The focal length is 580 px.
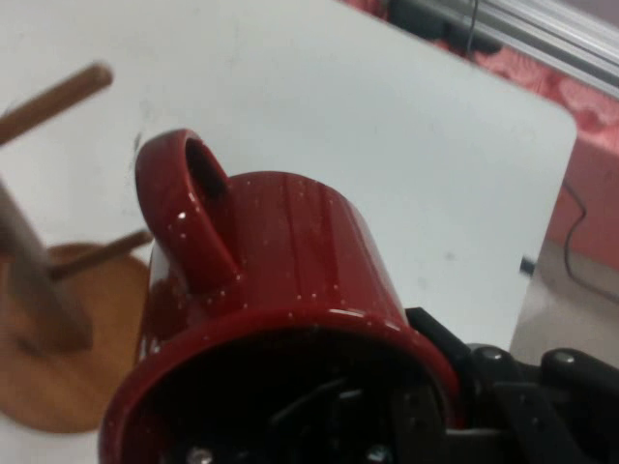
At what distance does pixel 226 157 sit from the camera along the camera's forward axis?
55.6 cm

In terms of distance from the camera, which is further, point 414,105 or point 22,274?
point 414,105

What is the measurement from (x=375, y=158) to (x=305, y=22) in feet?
0.606

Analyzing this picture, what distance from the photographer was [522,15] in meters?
0.811

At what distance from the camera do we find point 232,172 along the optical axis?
0.549 m

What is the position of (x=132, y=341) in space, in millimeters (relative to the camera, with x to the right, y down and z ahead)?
(-137, 85, 452)

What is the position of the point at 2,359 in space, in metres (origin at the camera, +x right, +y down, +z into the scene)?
(-0.225, 0.094, 0.432)

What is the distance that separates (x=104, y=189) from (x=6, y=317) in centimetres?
13.5

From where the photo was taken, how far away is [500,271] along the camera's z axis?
1.800ft

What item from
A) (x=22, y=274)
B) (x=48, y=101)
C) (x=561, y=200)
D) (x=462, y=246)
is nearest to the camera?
(x=48, y=101)

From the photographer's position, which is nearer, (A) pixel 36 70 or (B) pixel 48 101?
(B) pixel 48 101

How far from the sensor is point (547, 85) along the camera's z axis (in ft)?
3.258

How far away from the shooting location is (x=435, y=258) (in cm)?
54.4

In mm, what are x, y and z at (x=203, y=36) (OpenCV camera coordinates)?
(-111, -204, 615)

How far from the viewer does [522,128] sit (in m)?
0.632

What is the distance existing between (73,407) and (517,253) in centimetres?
40.6

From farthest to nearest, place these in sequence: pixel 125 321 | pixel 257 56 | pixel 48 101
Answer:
pixel 257 56 > pixel 125 321 > pixel 48 101

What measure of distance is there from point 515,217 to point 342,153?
0.181 meters

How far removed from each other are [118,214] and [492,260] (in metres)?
0.344

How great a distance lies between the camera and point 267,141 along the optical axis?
1.874 ft

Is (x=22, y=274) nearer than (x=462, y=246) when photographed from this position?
Yes

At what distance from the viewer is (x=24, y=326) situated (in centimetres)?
44.4

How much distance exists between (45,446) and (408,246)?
336 millimetres
